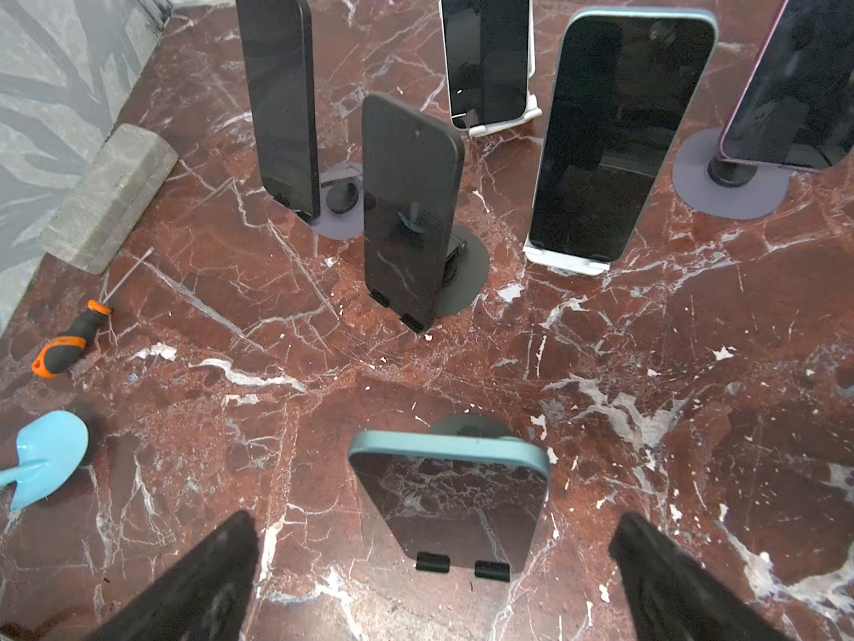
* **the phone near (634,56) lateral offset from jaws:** right 10.7 cm
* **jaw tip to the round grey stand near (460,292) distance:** 23.4 cm
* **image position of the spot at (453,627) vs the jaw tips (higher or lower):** lower
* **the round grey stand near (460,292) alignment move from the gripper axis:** right 2.9 cm / down 3.2 cm
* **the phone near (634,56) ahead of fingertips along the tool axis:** 15.9 cm
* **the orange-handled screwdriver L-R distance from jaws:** left 35.8 cm
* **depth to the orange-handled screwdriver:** 35.8 cm
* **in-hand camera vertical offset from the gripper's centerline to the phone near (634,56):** up 11.8 cm
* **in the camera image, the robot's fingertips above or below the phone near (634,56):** below
